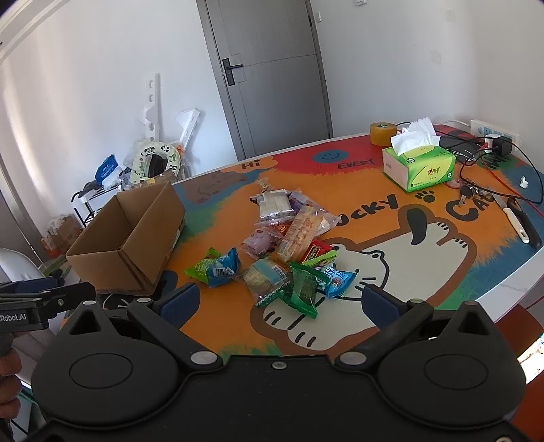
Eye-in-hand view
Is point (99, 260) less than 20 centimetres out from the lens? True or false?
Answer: false
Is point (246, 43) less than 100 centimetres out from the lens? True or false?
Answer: false
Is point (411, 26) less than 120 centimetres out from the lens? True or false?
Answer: true
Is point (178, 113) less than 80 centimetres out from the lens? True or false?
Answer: false
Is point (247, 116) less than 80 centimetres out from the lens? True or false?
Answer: false
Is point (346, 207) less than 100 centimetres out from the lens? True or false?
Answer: true
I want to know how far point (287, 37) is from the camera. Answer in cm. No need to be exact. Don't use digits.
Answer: one hundred sixty-one centimetres
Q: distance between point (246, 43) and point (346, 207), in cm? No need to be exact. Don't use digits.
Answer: one hundred eighty-two centimetres
